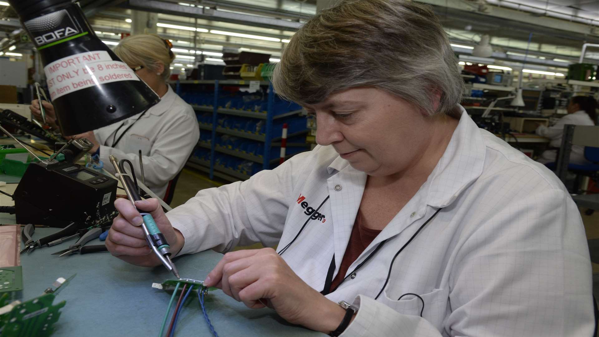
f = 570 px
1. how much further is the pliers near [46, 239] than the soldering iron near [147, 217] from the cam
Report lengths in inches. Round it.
roughly 6 inches
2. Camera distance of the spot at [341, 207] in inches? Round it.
roughly 42 inches
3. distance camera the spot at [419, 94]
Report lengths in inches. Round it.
roughly 36 inches
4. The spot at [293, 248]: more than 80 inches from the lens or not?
no
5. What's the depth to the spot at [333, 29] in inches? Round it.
roughly 35 inches
